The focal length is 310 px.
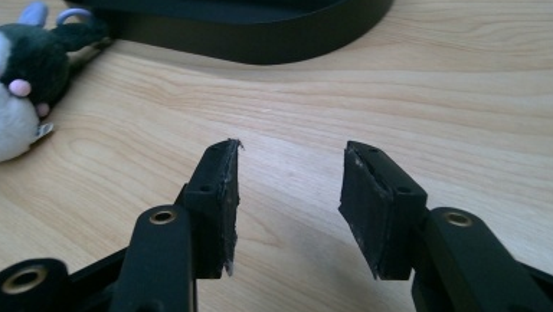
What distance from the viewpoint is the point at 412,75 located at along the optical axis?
16.8cm

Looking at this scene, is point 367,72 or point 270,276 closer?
point 270,276

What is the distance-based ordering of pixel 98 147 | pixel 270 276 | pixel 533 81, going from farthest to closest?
pixel 98 147, pixel 533 81, pixel 270 276

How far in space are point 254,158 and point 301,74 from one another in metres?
0.062

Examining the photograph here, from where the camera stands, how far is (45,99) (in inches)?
8.05

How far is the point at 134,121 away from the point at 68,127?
5.1 centimetres

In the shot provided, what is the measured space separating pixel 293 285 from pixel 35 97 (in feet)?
0.654

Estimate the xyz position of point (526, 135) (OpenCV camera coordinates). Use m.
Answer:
(0.107, -0.009, 0.137)

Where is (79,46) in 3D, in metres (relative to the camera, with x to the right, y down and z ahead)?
(-0.142, -0.079, 0.220)

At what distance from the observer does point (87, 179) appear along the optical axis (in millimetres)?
172

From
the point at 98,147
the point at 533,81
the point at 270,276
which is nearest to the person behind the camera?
the point at 270,276

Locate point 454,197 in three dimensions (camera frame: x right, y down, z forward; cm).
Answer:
(7.2, 1.7, 12.8)

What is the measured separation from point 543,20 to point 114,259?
226 mm

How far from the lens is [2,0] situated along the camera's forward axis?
34.8 centimetres

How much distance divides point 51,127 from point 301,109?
0.533 ft

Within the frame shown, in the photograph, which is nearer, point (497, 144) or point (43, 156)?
point (497, 144)

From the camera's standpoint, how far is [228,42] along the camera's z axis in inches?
7.46

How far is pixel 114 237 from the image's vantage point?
148 mm

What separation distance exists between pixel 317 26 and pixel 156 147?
0.112 meters

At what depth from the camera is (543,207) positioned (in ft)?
0.395

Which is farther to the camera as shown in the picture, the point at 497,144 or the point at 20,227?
the point at 20,227

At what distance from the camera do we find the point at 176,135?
177mm

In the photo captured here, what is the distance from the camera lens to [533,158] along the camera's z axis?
0.131 meters
